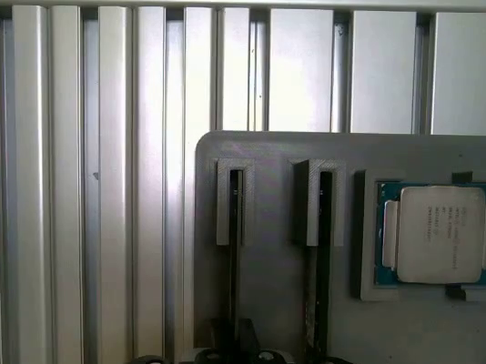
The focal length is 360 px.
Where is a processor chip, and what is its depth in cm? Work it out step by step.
Position in the image: (435, 234)
Endpoints: (439, 283), (445, 186)
Size in the image = sqrt((445 - 439)^2 + (283 - 186)^2) = 97 px
True size: about 4.2 cm
Distance = focal length * true size / size in the image = 360 * 4.2 / 97 = 15.6 cm
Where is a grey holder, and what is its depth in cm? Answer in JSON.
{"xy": [277, 271], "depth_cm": 16.5}
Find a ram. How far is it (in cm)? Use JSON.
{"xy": [234, 262], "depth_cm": 14.8}
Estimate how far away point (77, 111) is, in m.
0.169
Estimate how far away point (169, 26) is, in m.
0.170
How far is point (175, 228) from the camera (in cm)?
17.3
